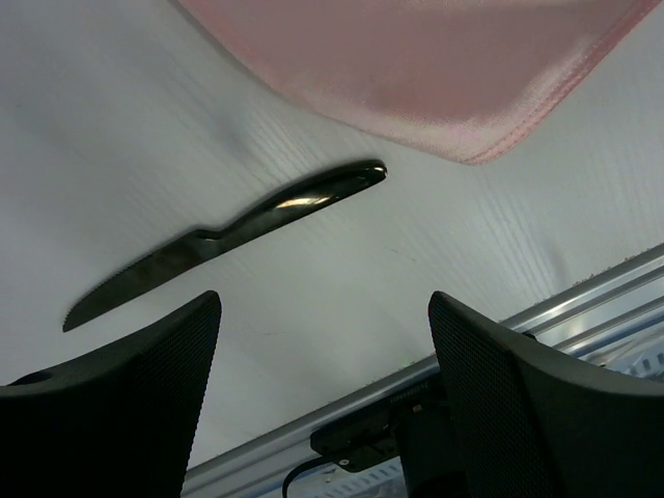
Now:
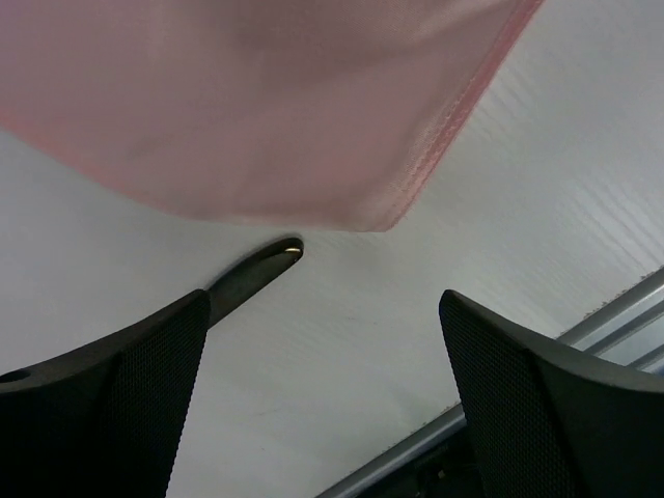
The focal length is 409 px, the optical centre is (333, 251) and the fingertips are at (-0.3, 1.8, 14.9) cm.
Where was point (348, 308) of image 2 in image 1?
[398, 239]
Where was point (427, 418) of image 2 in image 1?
[417, 358]
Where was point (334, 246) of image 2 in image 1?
[418, 173]
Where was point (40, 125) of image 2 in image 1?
out of view
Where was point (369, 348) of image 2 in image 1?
[398, 283]
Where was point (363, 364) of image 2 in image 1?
[385, 299]
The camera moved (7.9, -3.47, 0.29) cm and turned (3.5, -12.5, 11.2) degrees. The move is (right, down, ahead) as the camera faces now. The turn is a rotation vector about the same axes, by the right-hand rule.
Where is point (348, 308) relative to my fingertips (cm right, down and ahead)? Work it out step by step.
In image 1: (398, 239)
Lens distortion: small
Corrected for the turn = (398, 239) rotated by (-3.5, 12.5, -11.2) degrees = (492, 242)
Shift in x = 492 - 348 = 144 px
Pixels from centre = 492 - 333 = 159 px
Depth = (focal length * move right - pixels from centre * move ahead) / shift = (409 * 7.9 - 159 * 0.29) / 144 = (3231.1 - 46.11) / 144 = 3184.99 / 144 = 22.1 cm
Right of the camera = (x - centre x) * depth / focal length = (348 - 333) * 22.1 / 409 = 0.8 cm
Down from the camera = (y - centre y) * depth / focal length = (308 - 251) * 22.1 / 409 = 3.1 cm
From the fingertips = (right, down, depth) - fingertips = (0.8, 3.1, 22.1) - (-0.3, 1.8, 14.9) = (1.1, 1.3, 7.2) cm
Between the fingers? no
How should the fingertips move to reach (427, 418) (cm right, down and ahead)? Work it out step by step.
In image 1: (417, 358)
Lens distortion: small
Corrected for the turn = (417, 358) rotated by (-3.5, 12.5, -11.2) degrees = (542, 365)
Shift in x = 542 - 427 = 115 px
Pixels from centre = 542 - 333 = 209 px
Depth = (focal length * move right - pixels from centre * move ahead) / shift = (409 * 7.9 - 209 * 0.29) / 115 = (3231.1 - 60.61) / 115 = 3170.49 / 115 = 27.6 cm
Right of the camera ≈ 6.5 cm
Down from the camera ≈ 11.4 cm
From the fingertips = (right, down, depth) - fingertips = (6.5, 11.4, 27.6) - (-0.3, 1.8, 14.9) = (6.8, 9.6, 12.7) cm
Between the fingers? no
